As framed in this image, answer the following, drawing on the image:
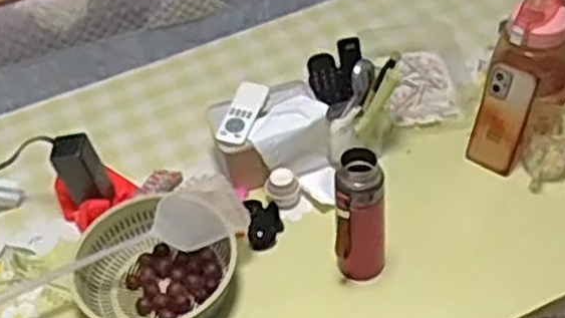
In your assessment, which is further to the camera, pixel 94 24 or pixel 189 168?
pixel 94 24

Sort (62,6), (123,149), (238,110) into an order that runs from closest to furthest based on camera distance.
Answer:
(238,110) < (123,149) < (62,6)

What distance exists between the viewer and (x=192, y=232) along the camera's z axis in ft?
3.622

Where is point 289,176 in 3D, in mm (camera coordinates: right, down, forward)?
(11, 26, 1148)

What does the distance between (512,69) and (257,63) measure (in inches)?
19.02

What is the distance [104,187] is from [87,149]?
6.6 centimetres

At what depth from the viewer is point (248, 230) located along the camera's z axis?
3.648 feet

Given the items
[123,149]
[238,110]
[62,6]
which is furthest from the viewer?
[62,6]

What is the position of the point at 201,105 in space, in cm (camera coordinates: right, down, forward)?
(-14.2, -9.3, 133.4)

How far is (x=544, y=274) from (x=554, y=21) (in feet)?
1.235

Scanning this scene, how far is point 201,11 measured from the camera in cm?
190.8

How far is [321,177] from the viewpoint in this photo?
121.2 cm

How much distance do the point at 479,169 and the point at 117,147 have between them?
1.994ft

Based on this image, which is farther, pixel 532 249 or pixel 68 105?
pixel 68 105

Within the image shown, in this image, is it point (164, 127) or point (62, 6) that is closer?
point (164, 127)

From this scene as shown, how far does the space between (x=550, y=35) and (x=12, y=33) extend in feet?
3.881

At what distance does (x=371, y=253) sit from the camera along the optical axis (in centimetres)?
102.4

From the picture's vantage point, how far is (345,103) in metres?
1.187

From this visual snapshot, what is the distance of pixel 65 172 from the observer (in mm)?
1122

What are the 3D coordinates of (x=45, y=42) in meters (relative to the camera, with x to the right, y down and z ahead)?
(-0.549, -0.269, 1.778)

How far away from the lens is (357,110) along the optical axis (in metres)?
1.147

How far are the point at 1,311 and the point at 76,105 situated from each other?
1.376 ft

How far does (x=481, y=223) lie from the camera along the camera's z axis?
1.195m
